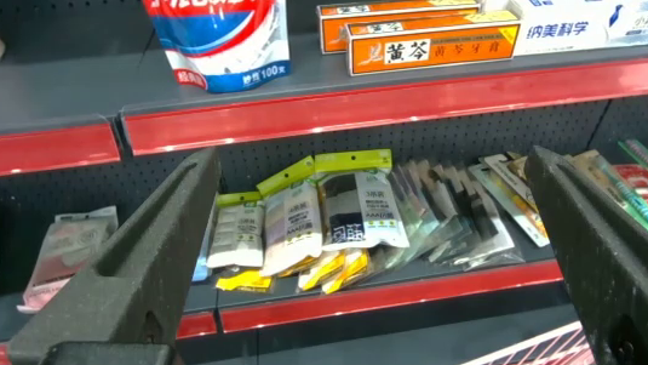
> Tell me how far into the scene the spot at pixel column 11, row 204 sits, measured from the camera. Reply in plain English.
That's 83.1 cm.
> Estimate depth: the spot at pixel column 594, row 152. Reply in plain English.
It's 89.3 cm away.
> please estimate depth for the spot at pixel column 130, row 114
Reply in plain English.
It's roughly 39.4 cm from the lens.
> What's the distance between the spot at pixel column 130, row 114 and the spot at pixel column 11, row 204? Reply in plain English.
Somewhere around 63.1 cm.
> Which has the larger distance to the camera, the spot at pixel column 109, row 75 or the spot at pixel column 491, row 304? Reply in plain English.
Farther: the spot at pixel column 491, row 304
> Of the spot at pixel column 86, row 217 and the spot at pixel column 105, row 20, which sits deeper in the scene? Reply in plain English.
The spot at pixel column 86, row 217, I'd say.
